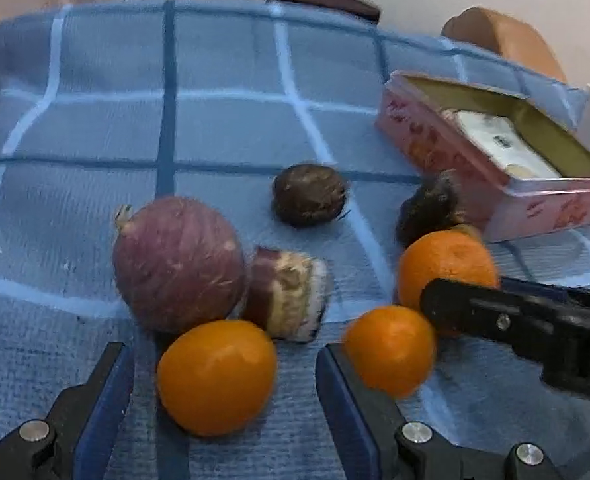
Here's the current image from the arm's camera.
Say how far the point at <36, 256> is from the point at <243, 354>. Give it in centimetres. It's about 11.3 centimeters.
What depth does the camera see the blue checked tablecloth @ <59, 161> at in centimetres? 21.0 centimeters.
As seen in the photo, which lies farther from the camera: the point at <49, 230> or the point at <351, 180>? The point at <351, 180> is deeper.
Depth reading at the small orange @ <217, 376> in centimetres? I'd say 11.1 centimeters.
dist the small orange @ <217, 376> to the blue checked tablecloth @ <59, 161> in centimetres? Estimated: 17.7 centimeters.
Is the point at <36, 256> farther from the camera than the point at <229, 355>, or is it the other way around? The farther one is the point at <36, 256>.
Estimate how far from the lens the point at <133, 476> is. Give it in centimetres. 10.5 centimeters.
